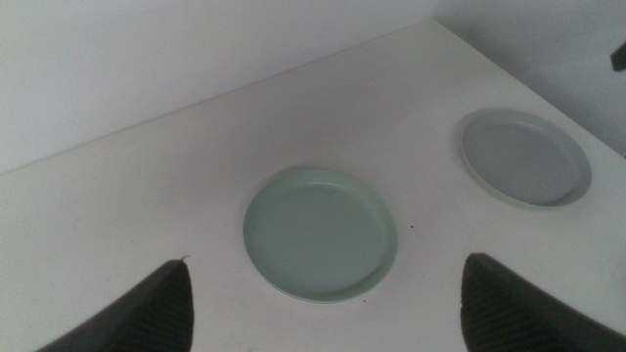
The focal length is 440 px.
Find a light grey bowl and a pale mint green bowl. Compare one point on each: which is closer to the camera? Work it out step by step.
Light grey bowl: at (525, 157), depth ≈ 64.4 cm
Pale mint green bowl: at (320, 233), depth ≈ 54.0 cm
Comparison: 54.0 < 64.4
Answer: pale mint green bowl
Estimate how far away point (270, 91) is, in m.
0.707
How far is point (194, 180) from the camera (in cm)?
59.0
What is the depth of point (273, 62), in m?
0.714
